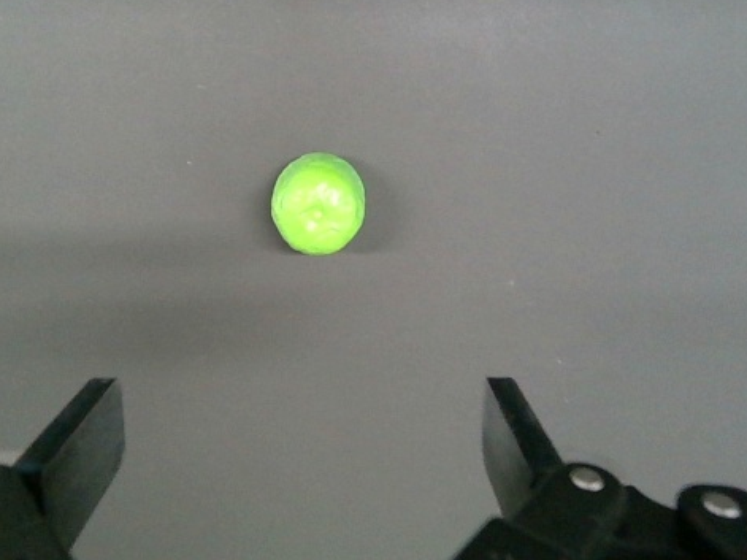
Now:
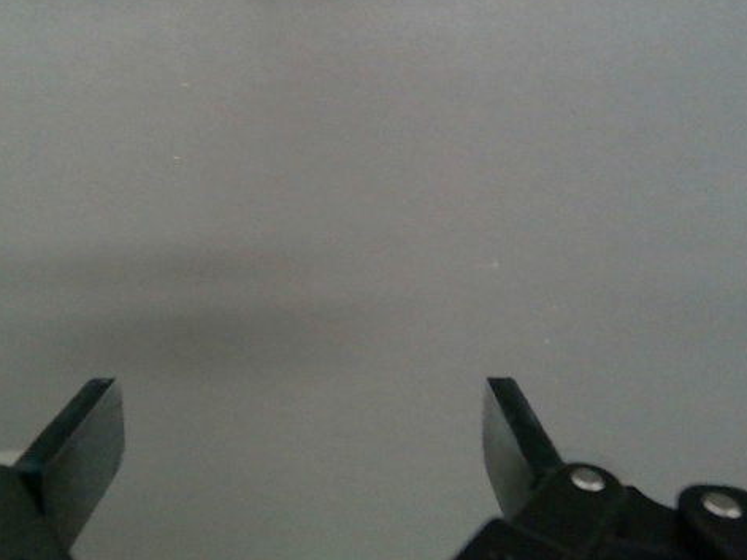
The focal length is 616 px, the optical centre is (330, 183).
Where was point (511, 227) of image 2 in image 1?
[529, 245]
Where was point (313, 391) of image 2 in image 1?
[320, 405]
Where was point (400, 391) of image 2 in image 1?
[409, 407]
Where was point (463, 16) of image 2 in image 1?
[492, 29]
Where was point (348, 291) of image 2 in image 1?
[361, 305]
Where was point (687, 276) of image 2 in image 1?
[701, 299]
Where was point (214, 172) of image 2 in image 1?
[229, 178]
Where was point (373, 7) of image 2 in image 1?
[401, 15]
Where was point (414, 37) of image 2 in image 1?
[441, 48]
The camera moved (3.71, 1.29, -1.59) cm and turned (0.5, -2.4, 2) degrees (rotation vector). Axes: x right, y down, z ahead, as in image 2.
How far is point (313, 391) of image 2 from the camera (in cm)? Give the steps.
Same point in image 1: (320, 405)
Lens distortion: small
Corrected for the turn = (320, 405) rotated by (-0.5, 2.4, -2) degrees = (354, 411)
Parallax in x = 354 - 313 = 41 px
Pixels from centre = 354 - 330 = 24 px
Depth = (focal length · move right - pixels from centre · move ahead) / parallax = (616 · 3.71 - 24 · (-1.59)) / 41 = (2285.36 - (-38.16)) / 41 = 2323.52 / 41 = 56.7 cm
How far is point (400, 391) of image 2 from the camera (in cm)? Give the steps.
Same point in image 1: (409, 407)
Lens distortion: small
Corrected for the turn = (409, 407) rotated by (-0.5, 2.4, -2) degrees = (444, 411)
Parallax in x = 444 - 400 = 44 px
Pixels from centre = 444 - 330 = 114 px
Depth = (focal length · move right - pixels from centre · move ahead) / parallax = (616 · 3.71 - 114 · (-1.59)) / 44 = (2285.36 - (-181.26)) / 44 = 2466.62 / 44 = 56.1 cm
